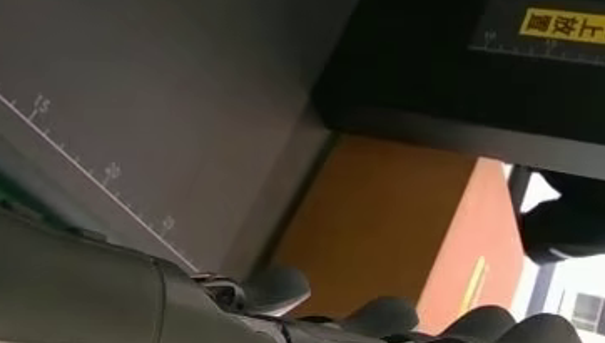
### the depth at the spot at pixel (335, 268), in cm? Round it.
51 cm

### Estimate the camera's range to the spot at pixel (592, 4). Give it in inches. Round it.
17 in

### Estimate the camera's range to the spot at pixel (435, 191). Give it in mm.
530 mm

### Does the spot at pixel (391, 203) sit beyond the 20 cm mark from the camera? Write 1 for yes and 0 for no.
1

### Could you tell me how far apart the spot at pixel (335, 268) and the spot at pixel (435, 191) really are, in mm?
95 mm

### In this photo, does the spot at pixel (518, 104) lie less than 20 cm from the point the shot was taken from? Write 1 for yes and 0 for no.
0

